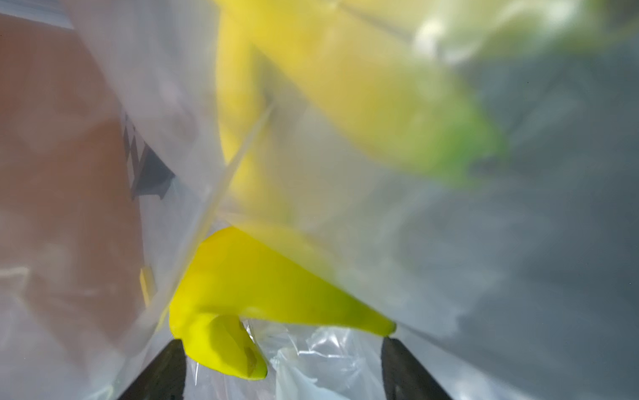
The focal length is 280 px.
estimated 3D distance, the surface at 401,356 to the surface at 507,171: 0.060 meters
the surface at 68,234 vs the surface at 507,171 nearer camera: the surface at 507,171
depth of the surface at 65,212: 0.452 meters
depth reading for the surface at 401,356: 0.088 meters
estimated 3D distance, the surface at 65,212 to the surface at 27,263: 0.091 meters
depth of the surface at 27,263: 0.411 meters
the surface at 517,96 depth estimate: 0.088 meters
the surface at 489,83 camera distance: 0.092 meters
